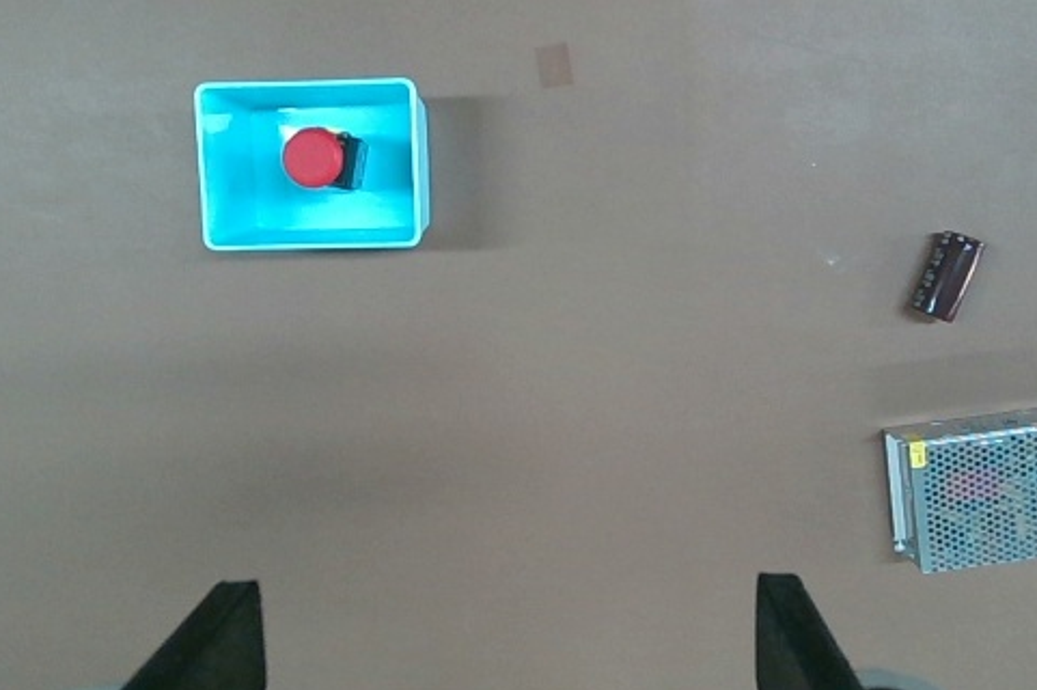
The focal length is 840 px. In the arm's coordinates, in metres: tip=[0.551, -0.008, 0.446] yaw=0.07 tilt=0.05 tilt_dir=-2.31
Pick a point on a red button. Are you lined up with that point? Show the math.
Red button: at (313, 154)
Spot straight below the gripper: (574, 291)
Offset right in the picture ≈ -0.160 m
Offset up in the picture ≈ 0.101 m
Picture right, in the arm's axes = (cos(yaw), sin(yaw)) = (cos(0.07), sin(0.07)) = (0.998, 0.070)
Picture up, in the arm's axes = (-sin(yaw), cos(yaw)) = (-0.070, 0.998)
Move = offset right × picture right + offset up × picture up = -0.160 × (0.998, 0.070) + 0.101 × (-0.070, 0.998) = (-0.167, 0.090) m
Goal = tip + move = (0.551, -0.008) + (-0.167, 0.090) = (0.384, 0.082) m
Length of the move = √((-0.167)² + 0.090²) = 0.190 m
Lined up (within 0.02 m)? 0.190 ≥ 0.02, so no
